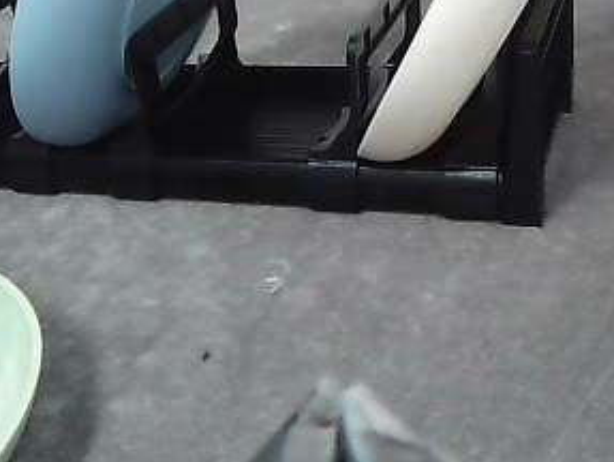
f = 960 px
- The point at 604,144 — depth? I need it in millimeters.
- About 438 millimeters
- What depth does the camera see the point at 7,247 at? I need it in millimeters.
- About 436 millimeters
- Depth estimate for the point at 420,362, please. I need it in millimeters.
- About 331 millimeters
- What's the camera's distance to the point at 326,99? I need it in millimeters.
- About 506 millimeters
